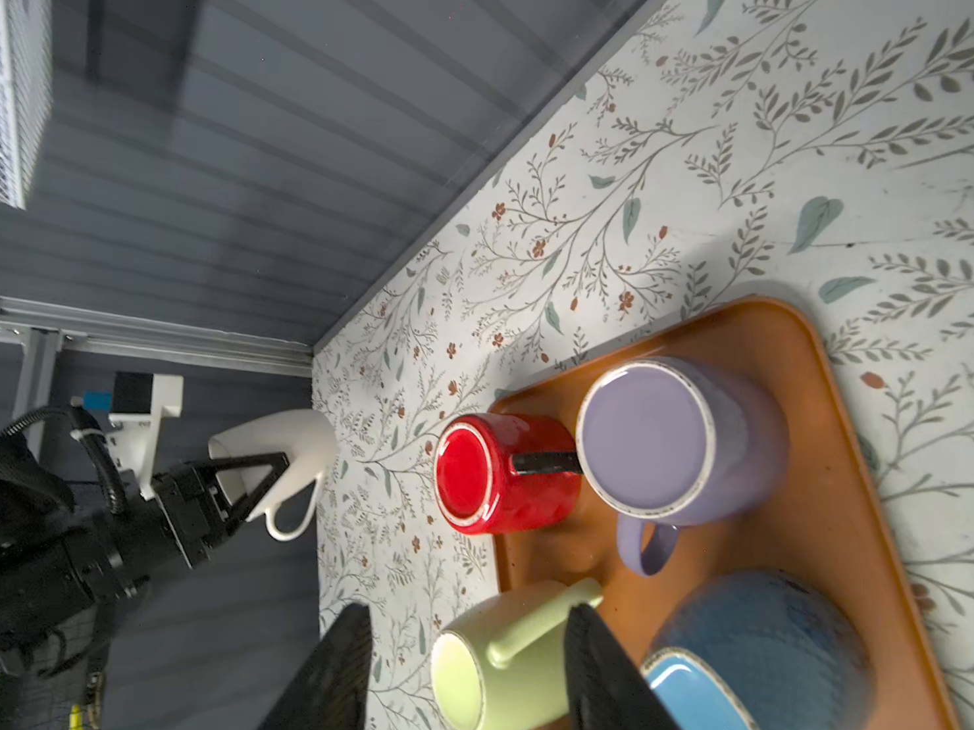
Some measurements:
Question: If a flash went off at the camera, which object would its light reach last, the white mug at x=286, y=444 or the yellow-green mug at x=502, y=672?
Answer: The white mug

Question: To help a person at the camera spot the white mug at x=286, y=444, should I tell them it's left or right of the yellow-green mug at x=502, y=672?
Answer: Left

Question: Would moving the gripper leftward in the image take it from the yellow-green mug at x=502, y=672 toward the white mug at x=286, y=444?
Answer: Yes

